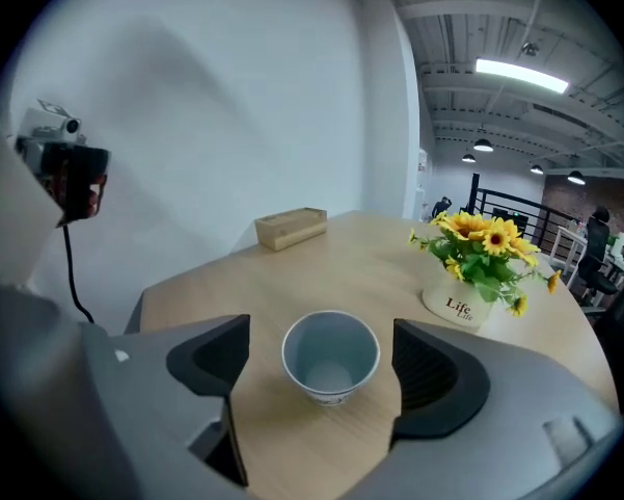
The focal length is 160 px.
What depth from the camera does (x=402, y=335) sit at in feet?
0.227

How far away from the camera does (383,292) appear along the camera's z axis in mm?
279

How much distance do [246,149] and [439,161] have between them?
5980 mm

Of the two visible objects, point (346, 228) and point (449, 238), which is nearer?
point (449, 238)

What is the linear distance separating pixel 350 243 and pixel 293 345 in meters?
0.395

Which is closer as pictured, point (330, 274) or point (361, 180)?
point (330, 274)

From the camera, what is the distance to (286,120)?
0.457m

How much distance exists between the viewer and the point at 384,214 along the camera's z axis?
1066mm

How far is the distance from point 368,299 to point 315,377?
0.525ft

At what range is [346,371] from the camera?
156 millimetres

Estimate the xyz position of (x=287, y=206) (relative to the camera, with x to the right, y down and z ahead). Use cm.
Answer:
(-9.5, -16.5, 57.8)

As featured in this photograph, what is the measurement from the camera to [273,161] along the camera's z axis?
1.583 feet

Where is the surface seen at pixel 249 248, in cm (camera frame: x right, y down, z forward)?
(-20.0, -0.2, 48.5)

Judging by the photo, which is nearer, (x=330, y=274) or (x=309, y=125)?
(x=330, y=274)

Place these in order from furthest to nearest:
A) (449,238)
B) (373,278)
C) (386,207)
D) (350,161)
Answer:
(386,207) > (350,161) > (373,278) > (449,238)

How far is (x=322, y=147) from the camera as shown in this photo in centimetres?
61.5

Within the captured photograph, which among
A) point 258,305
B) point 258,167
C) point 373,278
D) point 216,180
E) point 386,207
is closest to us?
point 258,305

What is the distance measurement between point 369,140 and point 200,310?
1.199 metres

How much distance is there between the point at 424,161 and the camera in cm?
136.0

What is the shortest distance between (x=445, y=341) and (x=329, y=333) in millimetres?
119

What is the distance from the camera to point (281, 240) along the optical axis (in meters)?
0.456

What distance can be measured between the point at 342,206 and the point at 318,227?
0.364 meters

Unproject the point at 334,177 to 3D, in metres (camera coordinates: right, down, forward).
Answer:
(0.113, -0.362, 0.730)
